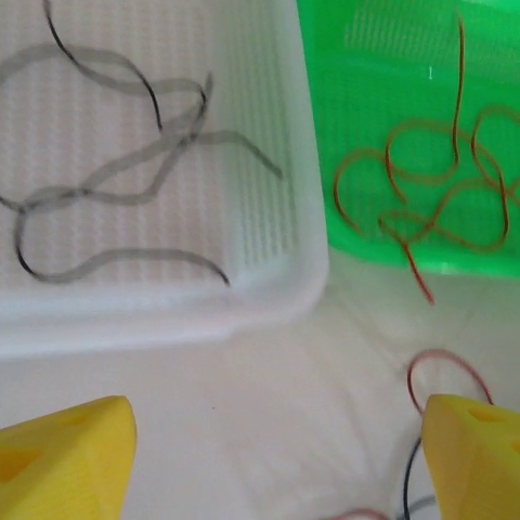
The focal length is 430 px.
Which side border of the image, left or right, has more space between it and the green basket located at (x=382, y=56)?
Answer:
left
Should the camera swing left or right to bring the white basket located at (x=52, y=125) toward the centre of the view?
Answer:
left
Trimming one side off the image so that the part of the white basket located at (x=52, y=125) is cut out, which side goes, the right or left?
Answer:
left
